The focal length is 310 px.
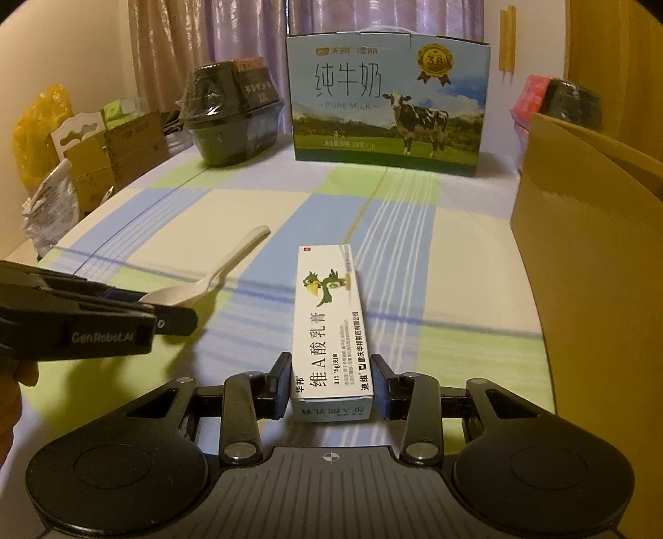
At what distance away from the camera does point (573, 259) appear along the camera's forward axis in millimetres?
146

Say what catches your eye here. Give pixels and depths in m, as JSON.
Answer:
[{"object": "spoon", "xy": [216, 274], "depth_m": 0.249}, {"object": "wrapped black bowl", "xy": [232, 116], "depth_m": 0.390}, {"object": "white ointment box", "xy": [327, 315], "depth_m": 0.156}, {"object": "milk carton", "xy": [390, 100], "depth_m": 0.352}, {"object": "open cardboard box", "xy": [589, 232], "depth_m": 0.127}]

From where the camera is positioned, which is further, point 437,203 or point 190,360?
point 437,203

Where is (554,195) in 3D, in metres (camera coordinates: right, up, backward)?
(0.165, 0.066, -0.177)

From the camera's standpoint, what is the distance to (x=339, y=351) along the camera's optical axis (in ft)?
0.46

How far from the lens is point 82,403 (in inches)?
5.93

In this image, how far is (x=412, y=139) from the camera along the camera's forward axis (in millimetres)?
381

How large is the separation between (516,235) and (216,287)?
0.935ft

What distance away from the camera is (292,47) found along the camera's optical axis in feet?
1.08

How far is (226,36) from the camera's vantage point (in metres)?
1.05

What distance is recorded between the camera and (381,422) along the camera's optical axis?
0.15 metres

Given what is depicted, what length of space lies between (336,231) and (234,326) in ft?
0.45

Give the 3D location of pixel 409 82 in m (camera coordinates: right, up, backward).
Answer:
(0.103, 0.262, -0.328)

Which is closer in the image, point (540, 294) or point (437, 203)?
point (540, 294)

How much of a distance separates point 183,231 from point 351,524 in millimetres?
329

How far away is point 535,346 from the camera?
177 millimetres

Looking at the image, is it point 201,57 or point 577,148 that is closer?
point 577,148

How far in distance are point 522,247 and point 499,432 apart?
0.25 meters
